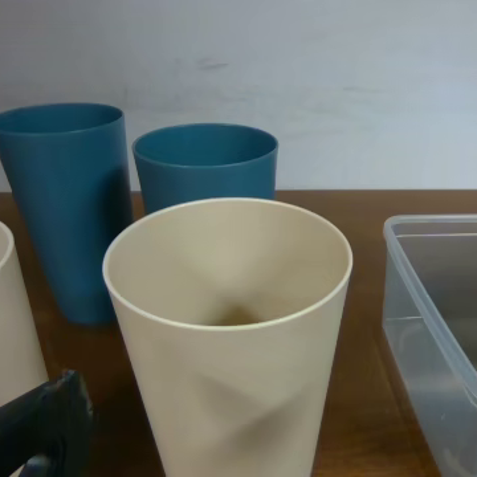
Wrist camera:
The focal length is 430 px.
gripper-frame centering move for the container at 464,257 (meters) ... 0.13 to the right, then 0.10 down
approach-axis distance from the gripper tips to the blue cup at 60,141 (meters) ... 0.21
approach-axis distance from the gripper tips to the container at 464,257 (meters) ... 0.24
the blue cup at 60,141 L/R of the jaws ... left
